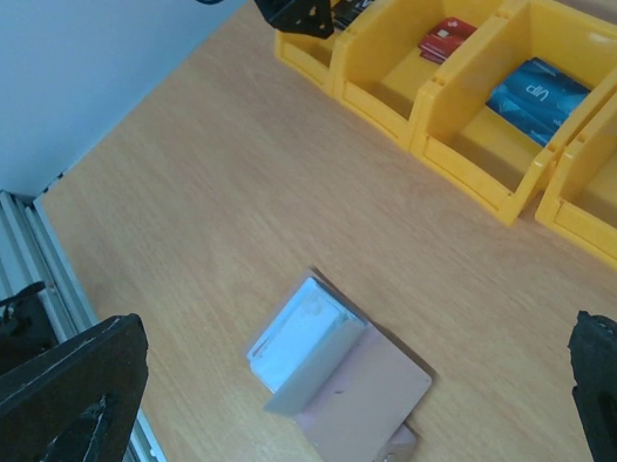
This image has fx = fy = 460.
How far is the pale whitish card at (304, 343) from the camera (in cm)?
39.3
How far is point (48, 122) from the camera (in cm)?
67.9
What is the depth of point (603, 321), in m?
0.085
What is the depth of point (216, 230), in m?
0.520
